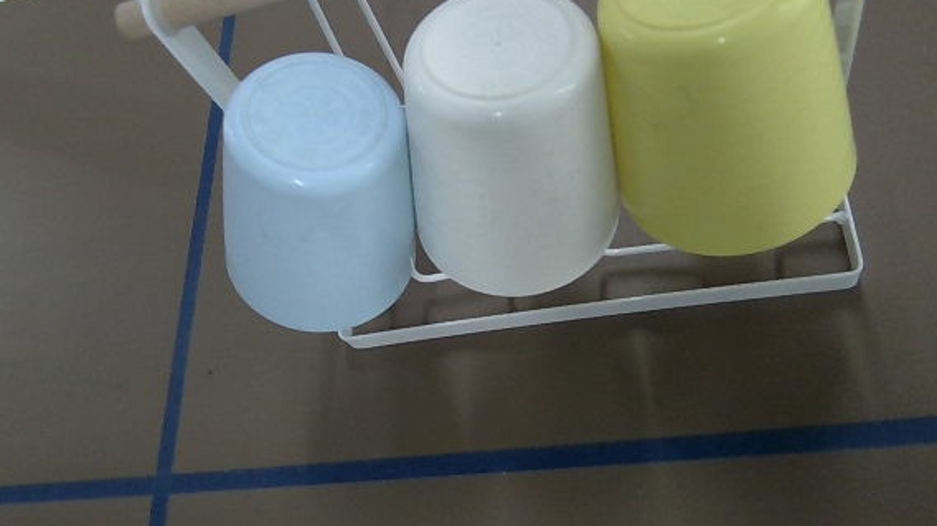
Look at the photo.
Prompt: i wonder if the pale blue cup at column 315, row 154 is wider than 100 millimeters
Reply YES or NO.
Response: NO.

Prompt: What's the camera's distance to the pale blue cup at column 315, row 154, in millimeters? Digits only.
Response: 228

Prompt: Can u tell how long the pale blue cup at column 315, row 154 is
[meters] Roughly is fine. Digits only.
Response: 0.10

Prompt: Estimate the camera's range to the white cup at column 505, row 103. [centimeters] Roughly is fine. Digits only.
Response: 21

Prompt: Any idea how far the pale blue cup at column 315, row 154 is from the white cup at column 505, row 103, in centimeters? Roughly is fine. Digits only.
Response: 6

